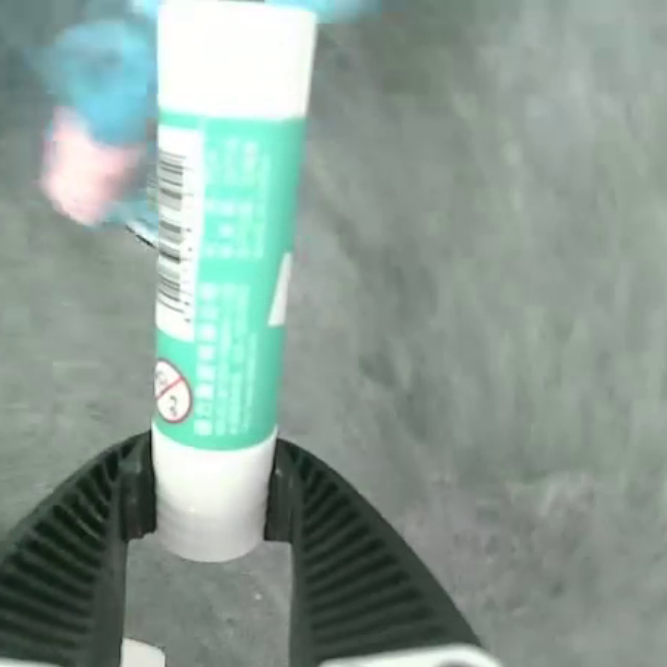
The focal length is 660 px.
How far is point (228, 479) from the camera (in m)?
0.114
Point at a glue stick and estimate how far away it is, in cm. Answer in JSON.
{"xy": [219, 265], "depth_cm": 9.7}
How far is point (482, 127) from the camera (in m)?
0.230
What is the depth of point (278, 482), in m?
0.120
